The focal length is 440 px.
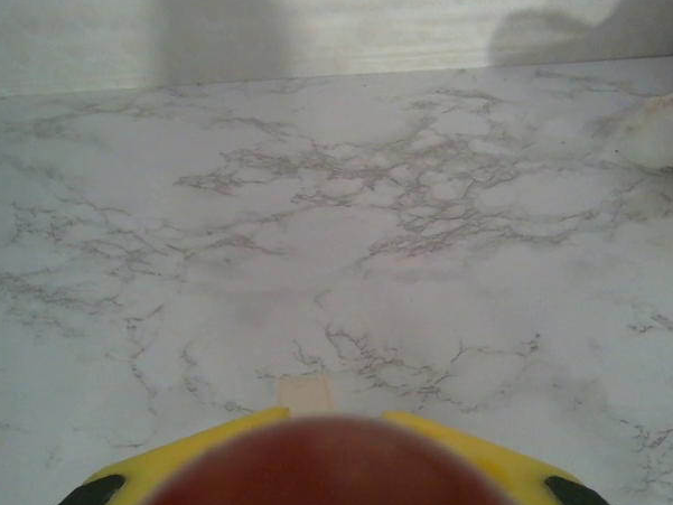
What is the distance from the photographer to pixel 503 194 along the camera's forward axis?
15.26 inches

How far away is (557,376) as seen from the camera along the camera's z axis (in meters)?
0.284

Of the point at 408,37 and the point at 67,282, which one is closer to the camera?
the point at 67,282

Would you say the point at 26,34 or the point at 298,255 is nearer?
the point at 298,255

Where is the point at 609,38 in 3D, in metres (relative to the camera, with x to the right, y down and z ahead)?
(0.303, -0.237, 0.491)

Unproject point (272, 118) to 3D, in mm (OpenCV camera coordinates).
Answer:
(-68, -143, 470)

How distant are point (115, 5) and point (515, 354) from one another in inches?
19.38

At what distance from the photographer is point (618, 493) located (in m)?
0.242

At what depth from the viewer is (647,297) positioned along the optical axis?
31.7 cm

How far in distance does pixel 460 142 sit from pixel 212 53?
289 millimetres

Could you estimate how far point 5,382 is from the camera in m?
0.299

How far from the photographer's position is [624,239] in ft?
1.152

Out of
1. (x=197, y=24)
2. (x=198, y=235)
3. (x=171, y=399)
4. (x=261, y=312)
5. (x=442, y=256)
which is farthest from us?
(x=197, y=24)

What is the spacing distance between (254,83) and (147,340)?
331mm

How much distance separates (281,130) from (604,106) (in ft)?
1.098

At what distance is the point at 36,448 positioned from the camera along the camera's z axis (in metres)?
0.270

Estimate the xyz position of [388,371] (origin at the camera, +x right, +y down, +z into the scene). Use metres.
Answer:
(0.034, 0.079, 0.292)

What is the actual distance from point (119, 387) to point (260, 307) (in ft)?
0.357

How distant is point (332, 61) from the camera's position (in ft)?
1.648

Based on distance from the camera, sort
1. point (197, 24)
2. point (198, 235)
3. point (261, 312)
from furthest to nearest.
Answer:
point (197, 24) → point (198, 235) → point (261, 312)

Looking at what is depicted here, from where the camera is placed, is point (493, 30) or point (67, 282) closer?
point (67, 282)

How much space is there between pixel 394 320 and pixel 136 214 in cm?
24.9

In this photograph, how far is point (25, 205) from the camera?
0.406m
